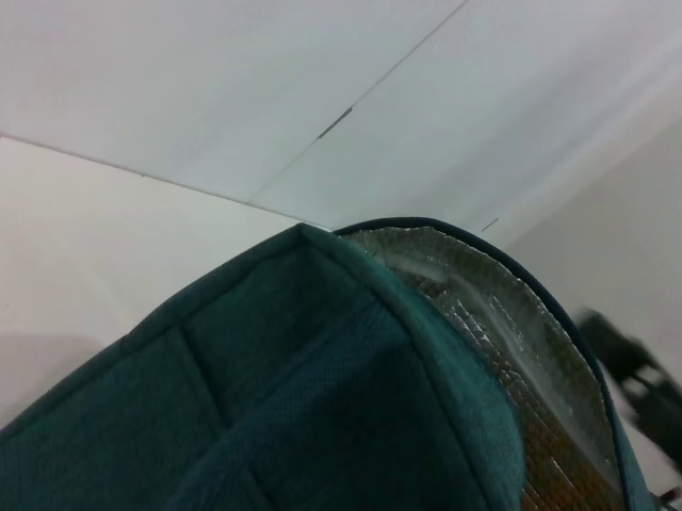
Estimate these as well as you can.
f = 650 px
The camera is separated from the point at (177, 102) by 46cm.
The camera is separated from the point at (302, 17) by 46cm.
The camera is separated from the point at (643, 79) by 105cm.
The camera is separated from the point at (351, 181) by 75cm.
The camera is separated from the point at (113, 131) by 45cm.
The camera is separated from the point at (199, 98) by 47cm.
